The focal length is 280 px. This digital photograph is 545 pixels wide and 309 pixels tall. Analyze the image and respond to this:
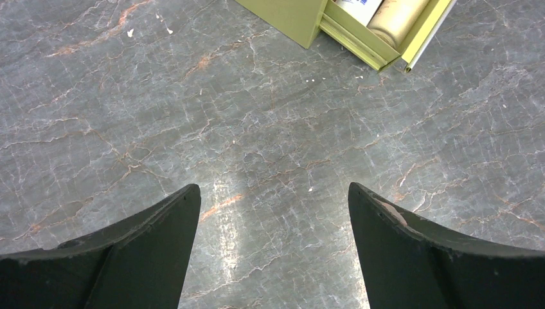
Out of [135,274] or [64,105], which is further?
[64,105]

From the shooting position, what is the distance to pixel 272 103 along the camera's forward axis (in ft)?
1.10

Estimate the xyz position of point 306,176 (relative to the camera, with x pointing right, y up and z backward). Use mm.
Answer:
(36, -24, -330)

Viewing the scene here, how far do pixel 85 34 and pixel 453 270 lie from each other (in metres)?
0.42

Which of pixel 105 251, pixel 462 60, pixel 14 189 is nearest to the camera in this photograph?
pixel 105 251

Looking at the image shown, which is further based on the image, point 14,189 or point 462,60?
point 462,60

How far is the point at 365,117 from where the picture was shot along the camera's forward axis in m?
0.34

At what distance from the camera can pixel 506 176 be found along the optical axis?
340 mm

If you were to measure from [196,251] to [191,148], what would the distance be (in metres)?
0.12

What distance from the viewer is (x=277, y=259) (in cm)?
32.1

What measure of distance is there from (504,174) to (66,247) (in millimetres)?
431

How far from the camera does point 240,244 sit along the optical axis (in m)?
0.32

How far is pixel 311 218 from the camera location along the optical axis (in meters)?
0.33

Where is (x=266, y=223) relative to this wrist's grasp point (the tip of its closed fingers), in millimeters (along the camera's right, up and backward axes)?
(-10, -61, -175)

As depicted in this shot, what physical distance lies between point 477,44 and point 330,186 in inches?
10.45

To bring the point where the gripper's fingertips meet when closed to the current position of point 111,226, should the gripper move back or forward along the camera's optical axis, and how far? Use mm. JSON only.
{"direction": "back", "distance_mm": 61}

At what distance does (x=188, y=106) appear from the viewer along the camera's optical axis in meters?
0.33

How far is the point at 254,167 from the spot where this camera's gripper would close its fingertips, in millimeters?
181

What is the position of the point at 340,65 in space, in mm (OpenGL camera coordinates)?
(79, 110, -343)

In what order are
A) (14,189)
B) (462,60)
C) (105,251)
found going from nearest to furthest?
1. (105,251)
2. (14,189)
3. (462,60)

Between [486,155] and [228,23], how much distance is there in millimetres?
359

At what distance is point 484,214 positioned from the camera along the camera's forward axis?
0.34 meters

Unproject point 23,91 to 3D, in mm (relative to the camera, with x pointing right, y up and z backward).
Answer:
(-299, 76, -324)

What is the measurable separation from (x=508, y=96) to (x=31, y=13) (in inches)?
23.48

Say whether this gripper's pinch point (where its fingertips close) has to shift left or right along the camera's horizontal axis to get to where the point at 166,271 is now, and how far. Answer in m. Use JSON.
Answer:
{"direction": "left", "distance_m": 0.038}

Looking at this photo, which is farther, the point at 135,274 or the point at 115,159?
the point at 115,159

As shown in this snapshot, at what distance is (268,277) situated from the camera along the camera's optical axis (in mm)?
319
